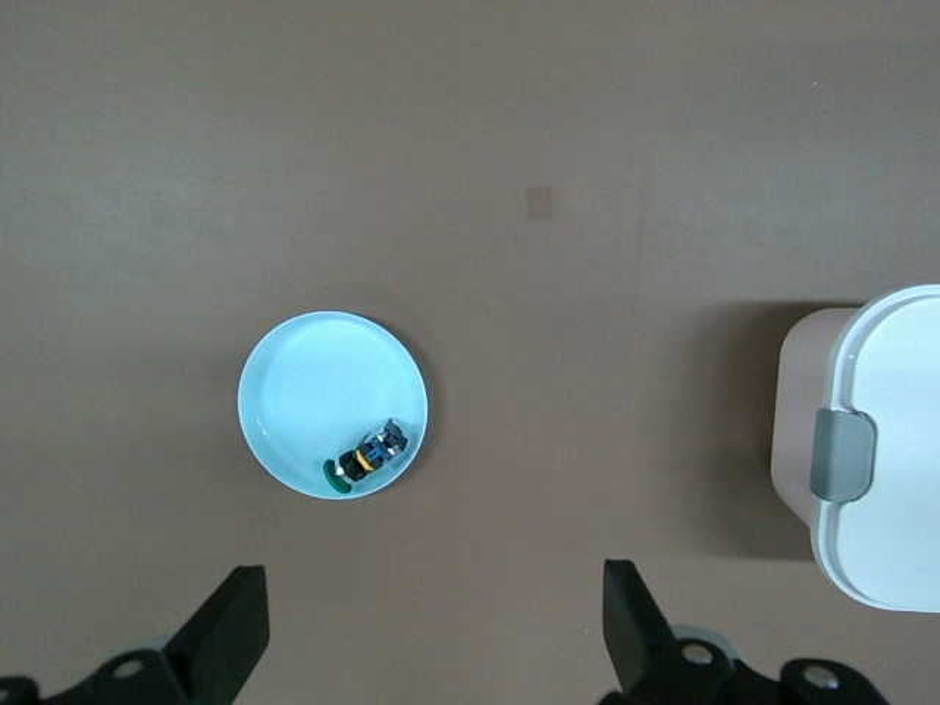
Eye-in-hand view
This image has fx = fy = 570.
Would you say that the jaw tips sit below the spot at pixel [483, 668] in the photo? No.
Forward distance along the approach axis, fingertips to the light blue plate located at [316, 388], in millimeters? The light blue plate located at [316, 388]: 396 millimeters.
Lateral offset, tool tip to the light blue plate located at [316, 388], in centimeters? 14.6 centimeters to the left to line up with the light blue plate located at [316, 388].
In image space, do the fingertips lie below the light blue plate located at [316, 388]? Yes.
